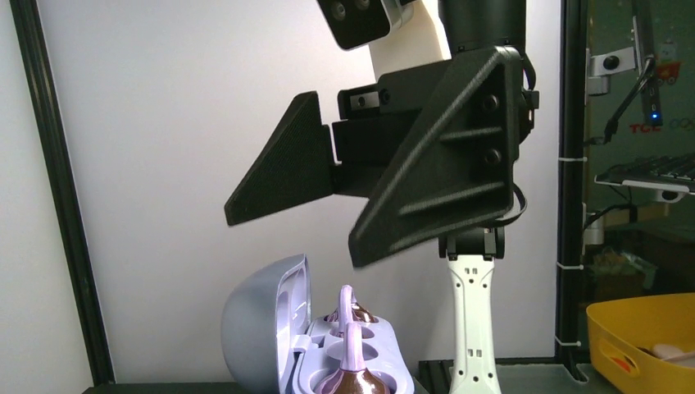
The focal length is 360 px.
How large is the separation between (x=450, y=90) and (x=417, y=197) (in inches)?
1.72

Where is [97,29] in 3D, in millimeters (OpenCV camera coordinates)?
(-499, -337, 696)

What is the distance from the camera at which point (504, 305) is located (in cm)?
72.5

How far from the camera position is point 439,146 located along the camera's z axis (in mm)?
138

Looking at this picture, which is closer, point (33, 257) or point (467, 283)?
point (467, 283)

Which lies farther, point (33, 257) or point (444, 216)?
point (33, 257)

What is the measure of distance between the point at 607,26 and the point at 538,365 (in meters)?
2.119

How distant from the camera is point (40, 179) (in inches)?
27.98

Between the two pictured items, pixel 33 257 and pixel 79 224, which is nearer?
pixel 33 257

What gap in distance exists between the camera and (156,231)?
2.486 feet

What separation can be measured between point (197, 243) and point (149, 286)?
0.507 ft

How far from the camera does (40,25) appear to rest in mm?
704

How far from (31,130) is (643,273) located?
351.6 centimetres

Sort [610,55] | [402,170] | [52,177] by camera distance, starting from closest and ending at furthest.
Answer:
[402,170], [610,55], [52,177]

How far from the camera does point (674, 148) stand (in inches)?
86.12

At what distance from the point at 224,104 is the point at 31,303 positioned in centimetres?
53.0

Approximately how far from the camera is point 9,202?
65.0 centimetres

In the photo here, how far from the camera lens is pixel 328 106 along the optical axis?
68.7 cm

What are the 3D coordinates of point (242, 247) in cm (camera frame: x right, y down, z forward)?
(-22.7, 10.0, 74.8)

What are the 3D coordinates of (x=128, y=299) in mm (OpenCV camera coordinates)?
(-497, 222, 790)

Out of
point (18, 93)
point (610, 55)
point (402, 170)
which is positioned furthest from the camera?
point (18, 93)

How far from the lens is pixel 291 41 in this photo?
26.47 inches

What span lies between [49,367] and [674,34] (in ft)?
10.260
